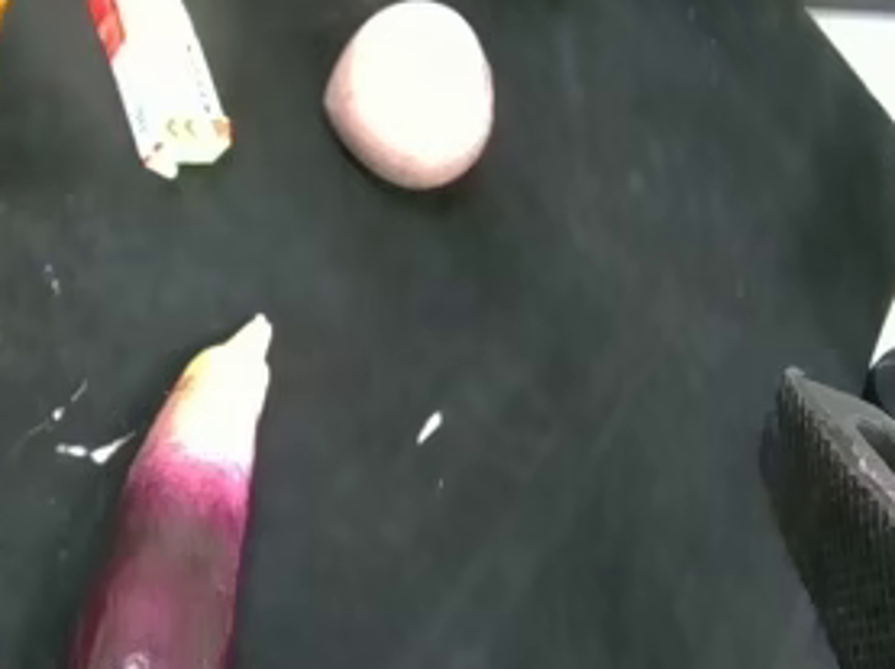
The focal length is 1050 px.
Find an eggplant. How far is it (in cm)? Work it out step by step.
Position in the image: (166, 638)
Endpoints: (110, 560), (237, 597)
Size in pixels = √((237 - 110)² + (597 - 560)²) = 132 px
Physical size ≈ 3.4 cm
Depth = focal length × physical size / size in pixels = 1050 × 3.4 / 132 = 27.0 cm
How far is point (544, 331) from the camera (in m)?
0.433
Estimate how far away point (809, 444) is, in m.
0.113
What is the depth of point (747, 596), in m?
0.447
